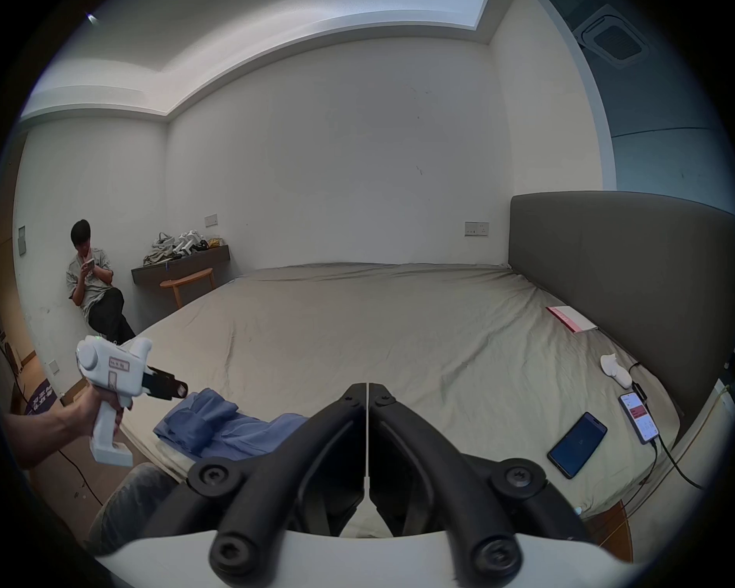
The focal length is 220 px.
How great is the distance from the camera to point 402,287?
41.97 inches

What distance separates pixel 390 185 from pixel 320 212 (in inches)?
20.35

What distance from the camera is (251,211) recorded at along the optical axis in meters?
1.528

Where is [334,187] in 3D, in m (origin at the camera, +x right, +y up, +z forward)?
(-0.224, 0.734, 1.390)

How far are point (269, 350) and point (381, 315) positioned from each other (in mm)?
400

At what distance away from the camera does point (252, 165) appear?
1.389 m

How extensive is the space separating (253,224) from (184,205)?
97.3 centimetres

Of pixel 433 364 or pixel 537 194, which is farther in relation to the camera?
pixel 537 194

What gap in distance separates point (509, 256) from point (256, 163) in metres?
1.999

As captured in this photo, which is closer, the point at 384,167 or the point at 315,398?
the point at 315,398

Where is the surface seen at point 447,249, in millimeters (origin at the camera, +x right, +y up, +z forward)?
(551, 302, 1428)

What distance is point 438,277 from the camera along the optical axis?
1.168 m

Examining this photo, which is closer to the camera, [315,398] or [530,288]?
[315,398]

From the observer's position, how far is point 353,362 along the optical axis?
55.0cm

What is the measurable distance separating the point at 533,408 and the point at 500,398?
7.9cm

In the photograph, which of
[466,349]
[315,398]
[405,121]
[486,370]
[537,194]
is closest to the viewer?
[315,398]

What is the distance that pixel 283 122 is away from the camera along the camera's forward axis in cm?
124.5

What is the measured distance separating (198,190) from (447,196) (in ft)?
7.037

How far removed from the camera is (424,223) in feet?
4.569

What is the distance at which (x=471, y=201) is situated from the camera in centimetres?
128.6

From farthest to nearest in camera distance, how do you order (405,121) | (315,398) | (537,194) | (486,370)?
(405,121)
(537,194)
(486,370)
(315,398)

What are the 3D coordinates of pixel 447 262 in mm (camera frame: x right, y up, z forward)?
(552, 222, 1456)

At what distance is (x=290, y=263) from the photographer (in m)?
1.634
